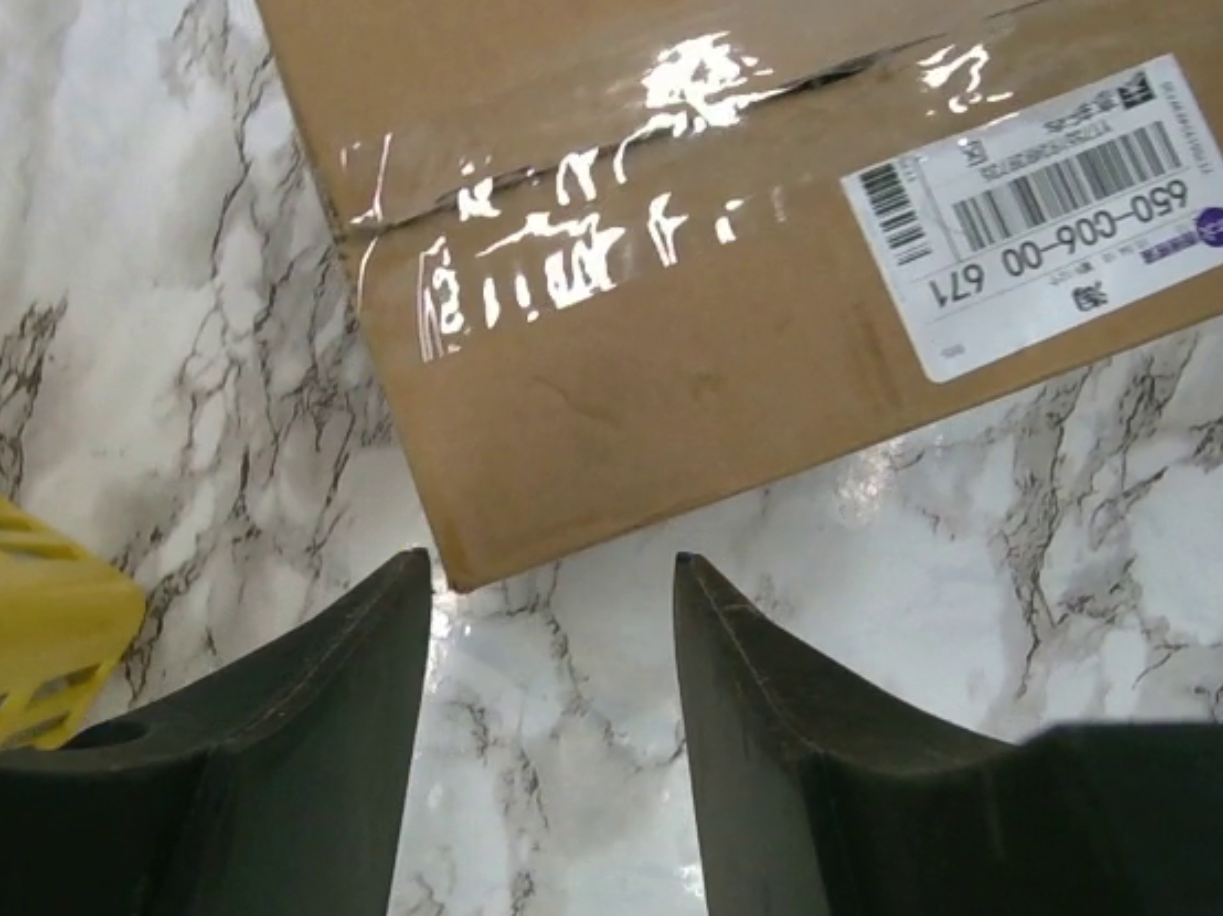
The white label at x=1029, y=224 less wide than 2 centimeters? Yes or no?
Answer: No.
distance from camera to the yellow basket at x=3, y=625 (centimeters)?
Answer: 17.2 centimeters.
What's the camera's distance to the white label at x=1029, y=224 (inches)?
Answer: 6.8 inches.
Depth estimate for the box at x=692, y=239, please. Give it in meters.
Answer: 0.170 meters.
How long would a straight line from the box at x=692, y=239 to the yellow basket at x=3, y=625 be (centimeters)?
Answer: 15.8 centimeters.
